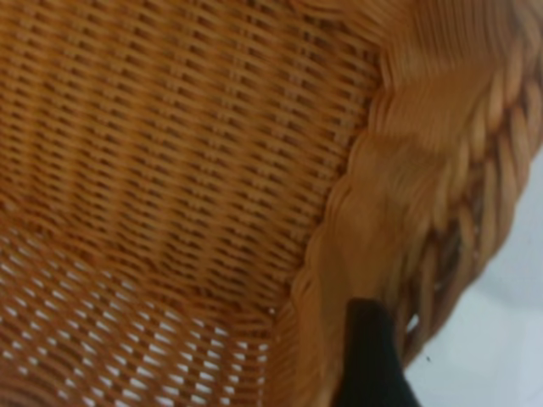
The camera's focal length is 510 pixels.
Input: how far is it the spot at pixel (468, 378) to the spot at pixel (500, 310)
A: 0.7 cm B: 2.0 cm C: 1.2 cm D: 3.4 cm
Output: D
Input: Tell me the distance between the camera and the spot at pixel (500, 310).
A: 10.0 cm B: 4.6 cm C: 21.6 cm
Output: C
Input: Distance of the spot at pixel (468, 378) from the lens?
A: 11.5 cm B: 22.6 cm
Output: B
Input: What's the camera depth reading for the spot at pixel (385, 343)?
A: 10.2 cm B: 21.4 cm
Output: A
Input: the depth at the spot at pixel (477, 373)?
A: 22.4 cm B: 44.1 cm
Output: A
